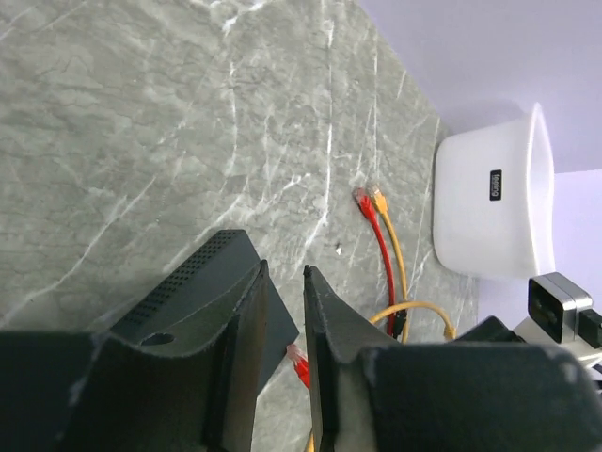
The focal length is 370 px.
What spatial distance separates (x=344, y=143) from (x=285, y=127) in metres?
0.10

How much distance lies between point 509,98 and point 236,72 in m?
0.50

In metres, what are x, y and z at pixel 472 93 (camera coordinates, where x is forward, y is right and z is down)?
(0.581, 0.275, -0.214)

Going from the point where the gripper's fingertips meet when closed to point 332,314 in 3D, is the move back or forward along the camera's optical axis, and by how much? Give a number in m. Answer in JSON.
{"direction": "back", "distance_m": 0.057}

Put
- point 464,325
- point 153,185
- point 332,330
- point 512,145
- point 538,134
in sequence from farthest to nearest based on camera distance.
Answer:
point 464,325 > point 538,134 > point 512,145 > point 153,185 > point 332,330

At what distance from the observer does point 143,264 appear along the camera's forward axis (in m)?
0.21

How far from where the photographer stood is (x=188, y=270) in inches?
8.69

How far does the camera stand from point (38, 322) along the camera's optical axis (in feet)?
0.56

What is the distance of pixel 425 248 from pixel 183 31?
458 mm

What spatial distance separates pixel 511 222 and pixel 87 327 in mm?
510

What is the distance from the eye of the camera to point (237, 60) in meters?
0.28

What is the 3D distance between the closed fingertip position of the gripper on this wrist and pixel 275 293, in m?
0.12

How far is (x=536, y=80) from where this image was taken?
1.749 feet

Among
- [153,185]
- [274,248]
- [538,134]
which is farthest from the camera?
[538,134]

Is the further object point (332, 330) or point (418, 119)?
point (418, 119)

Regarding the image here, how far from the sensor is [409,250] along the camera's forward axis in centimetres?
52.1

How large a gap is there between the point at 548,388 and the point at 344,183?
1.195 feet

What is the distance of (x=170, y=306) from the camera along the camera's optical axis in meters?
0.20

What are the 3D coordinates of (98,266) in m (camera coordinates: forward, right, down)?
(0.194, -0.107, 0.020)

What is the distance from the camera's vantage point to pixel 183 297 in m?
0.21

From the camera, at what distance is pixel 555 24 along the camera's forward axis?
0.43 meters

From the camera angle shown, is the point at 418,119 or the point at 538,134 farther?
the point at 538,134

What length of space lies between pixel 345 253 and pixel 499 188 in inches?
11.12

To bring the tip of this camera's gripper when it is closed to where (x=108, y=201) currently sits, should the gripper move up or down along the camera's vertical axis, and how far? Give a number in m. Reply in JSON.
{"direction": "up", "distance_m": 0.032}

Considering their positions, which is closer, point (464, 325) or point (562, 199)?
point (464, 325)

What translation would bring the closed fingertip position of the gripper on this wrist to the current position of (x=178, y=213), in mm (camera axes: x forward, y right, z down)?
(83, -71, -27)

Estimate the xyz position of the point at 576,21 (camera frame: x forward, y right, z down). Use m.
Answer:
(0.421, 0.319, -0.239)
